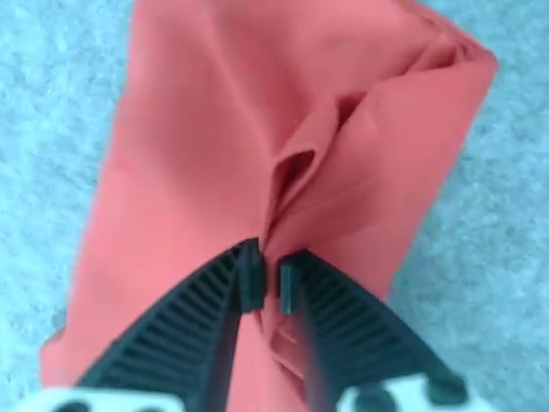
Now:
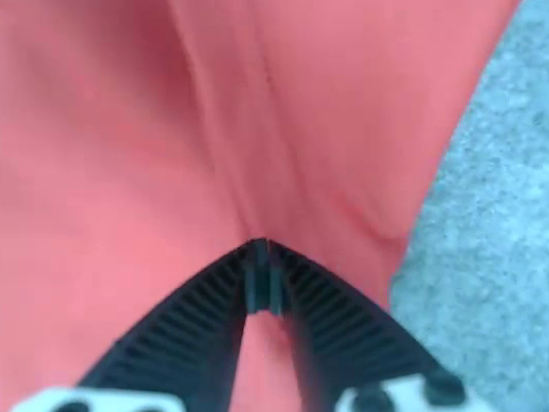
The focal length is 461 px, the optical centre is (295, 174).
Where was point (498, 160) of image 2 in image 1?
[482, 264]
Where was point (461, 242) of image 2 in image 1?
[462, 337]
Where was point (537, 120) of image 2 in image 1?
[509, 231]
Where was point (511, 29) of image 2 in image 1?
[472, 161]
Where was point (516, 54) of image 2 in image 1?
[481, 179]
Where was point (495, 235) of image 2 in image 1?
[491, 331]
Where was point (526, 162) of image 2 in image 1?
[507, 266]
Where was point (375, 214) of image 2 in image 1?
hidden
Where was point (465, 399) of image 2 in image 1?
on the gripper
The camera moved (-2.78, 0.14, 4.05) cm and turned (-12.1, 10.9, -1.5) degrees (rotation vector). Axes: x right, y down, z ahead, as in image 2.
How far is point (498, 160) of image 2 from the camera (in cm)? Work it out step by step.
In image 1: (482, 264)
Lens distortion: small
Corrected for the turn = (482, 264) rotated by (12.1, -10.9, 1.5) degrees = (382, 166)
Disparity in x = 382 - 498 = -116 px
Pixels from centre = 382 - 295 = 87 px
Depth = (focal length * move right - pixels from centre * move ahead) / disparity = (461 * (-2.78) - 87 * 4.05) / (-116) = (-1281.58 - 352.35) / (-116) = -1633.93 / (-116) = 14.1 cm
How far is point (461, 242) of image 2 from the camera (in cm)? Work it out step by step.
In image 1: (462, 337)
Lens distortion: small
Corrected for the turn = (462, 337) rotated by (12.1, -10.9, 1.5) degrees = (360, 231)
Disparity in x = 360 - 461 = -101 px
Pixels from centre = 360 - 295 = 65 px
Depth = (focal length * move right - pixels from centre * move ahead) / disparity = (461 * (-2.78) - 65 * 4.05) / (-101) = (-1281.58 - 263.25) / (-101) = -1544.83 / (-101) = 15.3 cm
